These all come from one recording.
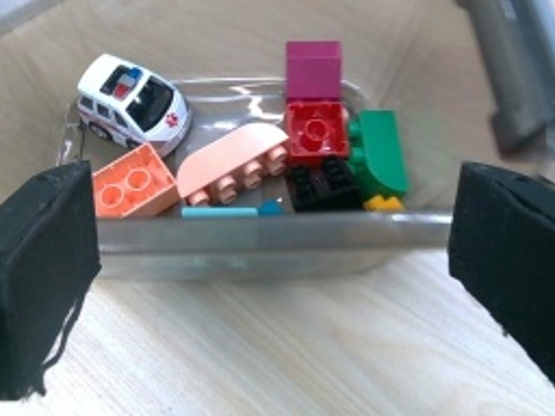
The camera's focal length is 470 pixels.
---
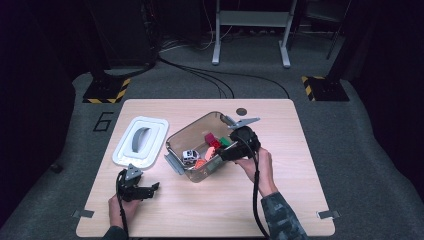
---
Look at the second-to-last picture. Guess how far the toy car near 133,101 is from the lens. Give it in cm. 25.9
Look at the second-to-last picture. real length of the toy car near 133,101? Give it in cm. 6.7
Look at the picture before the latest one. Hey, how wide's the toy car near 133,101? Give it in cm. 4.7
